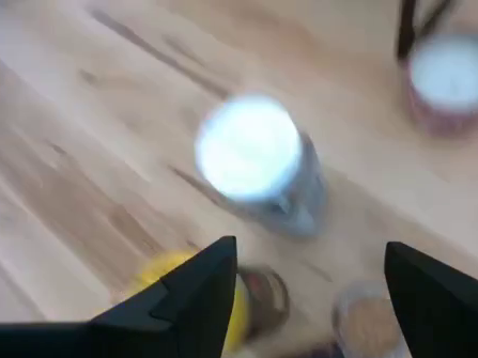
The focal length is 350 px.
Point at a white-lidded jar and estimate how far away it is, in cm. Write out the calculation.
Location: (256, 156)
Edges: (233, 203), (302, 133)
Apparent span = sqrt((302 - 233)^2 + (203 - 133)^2) = 98 px
Real span: about 4.1 cm
Distance = focal length * real span / apparent span = 350 * 4.1 / 98 = 14.6 cm
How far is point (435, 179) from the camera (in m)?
0.23
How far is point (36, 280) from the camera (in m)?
0.28
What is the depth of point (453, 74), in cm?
21.3
